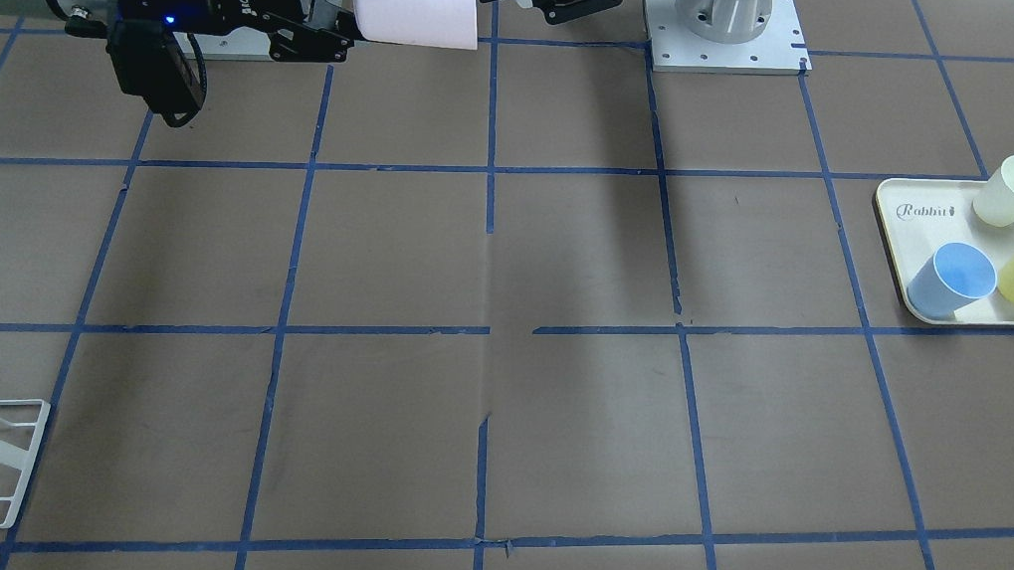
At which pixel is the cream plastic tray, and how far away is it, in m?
(920, 217), 0.961 m
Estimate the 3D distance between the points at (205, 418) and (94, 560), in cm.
16.5
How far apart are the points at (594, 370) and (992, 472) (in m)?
0.469
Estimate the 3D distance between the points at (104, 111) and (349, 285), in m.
0.466
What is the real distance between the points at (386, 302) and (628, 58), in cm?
53.5
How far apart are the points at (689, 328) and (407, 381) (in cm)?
35.0
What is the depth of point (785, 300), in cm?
89.3
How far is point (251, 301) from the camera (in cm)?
85.8
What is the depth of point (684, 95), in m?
1.051
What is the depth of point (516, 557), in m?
0.726
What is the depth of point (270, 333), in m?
0.836
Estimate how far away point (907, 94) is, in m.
1.082
